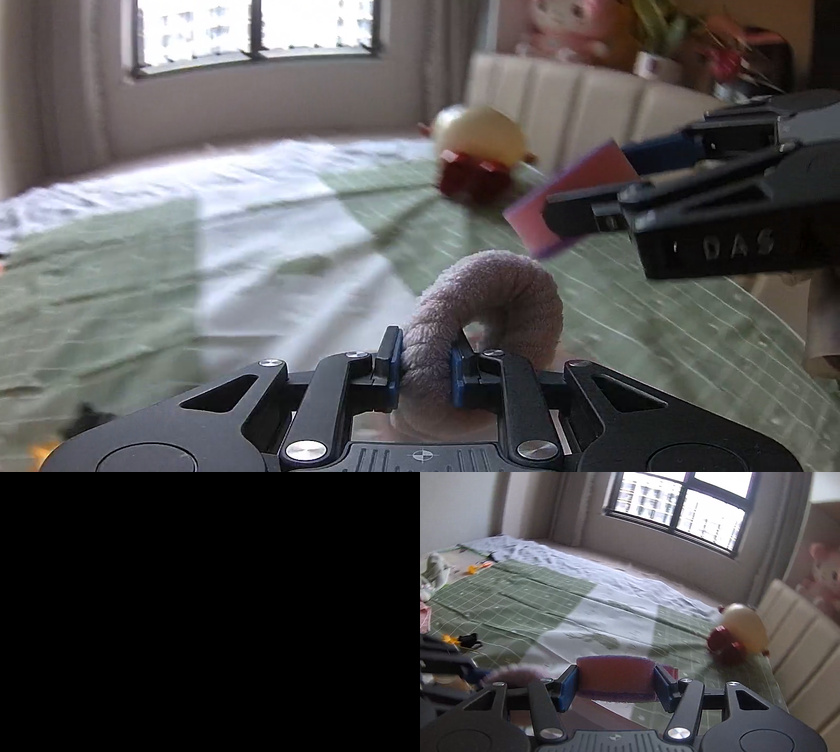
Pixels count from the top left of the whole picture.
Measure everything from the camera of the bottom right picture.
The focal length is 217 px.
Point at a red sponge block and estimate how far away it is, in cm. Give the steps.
Pixel: (616, 672)
Opposite edges: (579, 678), (652, 679)
Size in the image = sqrt((652 - 579)**2 + (679 - 678)**2) = 73 px
True size ~ 4.2 cm
Distance = focal length * true size / size in the image = 217 * 4.2 / 73 = 12.5 cm
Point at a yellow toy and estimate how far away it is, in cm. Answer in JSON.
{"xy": [743, 631], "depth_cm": 65.5}
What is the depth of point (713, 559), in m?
1.812
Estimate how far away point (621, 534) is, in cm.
201.1
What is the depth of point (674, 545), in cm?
189.4
